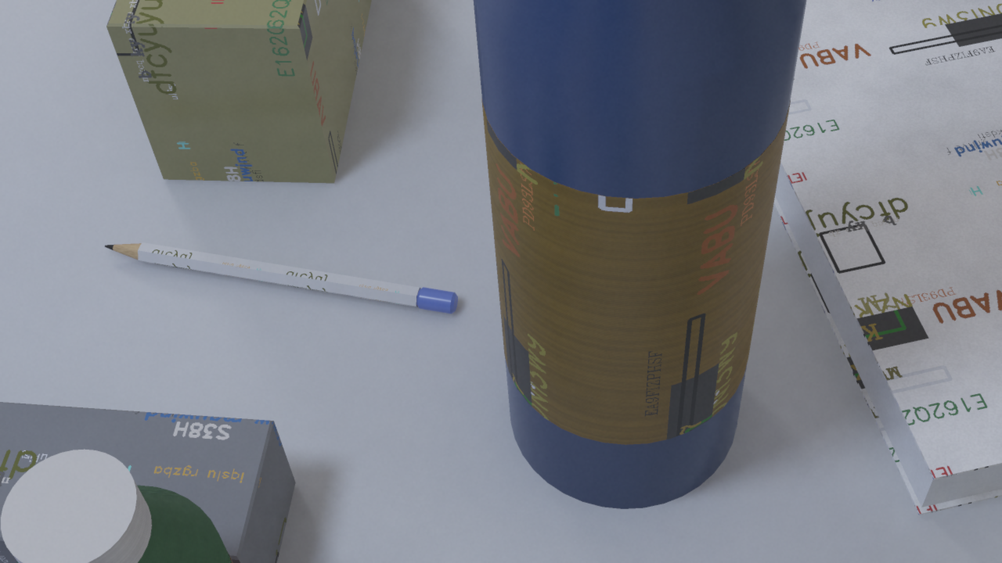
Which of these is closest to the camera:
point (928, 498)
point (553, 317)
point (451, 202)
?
point (553, 317)

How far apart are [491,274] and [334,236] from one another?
63 mm

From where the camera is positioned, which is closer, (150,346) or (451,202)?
(150,346)

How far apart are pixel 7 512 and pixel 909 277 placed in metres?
0.29

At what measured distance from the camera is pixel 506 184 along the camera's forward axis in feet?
1.09

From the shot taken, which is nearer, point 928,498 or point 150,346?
point 928,498

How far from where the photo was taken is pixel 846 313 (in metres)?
0.45

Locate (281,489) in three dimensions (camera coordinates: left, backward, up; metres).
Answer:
(0.069, -0.422, -0.065)

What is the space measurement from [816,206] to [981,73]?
0.308ft

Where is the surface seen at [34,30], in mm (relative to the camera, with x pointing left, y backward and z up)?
(203, -585, 109)

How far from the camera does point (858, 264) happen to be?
453mm

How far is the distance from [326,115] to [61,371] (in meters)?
0.13

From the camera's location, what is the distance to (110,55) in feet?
1.88

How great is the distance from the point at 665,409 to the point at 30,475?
0.566 feet

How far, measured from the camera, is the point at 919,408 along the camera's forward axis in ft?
1.37

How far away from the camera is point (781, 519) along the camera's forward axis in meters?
0.42

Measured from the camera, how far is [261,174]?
51.8cm

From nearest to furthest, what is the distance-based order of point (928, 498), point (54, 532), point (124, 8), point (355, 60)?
point (54, 532), point (928, 498), point (124, 8), point (355, 60)

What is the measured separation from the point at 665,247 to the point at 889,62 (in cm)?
22.9

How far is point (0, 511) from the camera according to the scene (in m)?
0.39

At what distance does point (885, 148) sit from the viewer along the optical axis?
1.590ft

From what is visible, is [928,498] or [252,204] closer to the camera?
[928,498]

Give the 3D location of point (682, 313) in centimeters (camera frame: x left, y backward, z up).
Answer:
(-4.7, -34.8, -0.8)
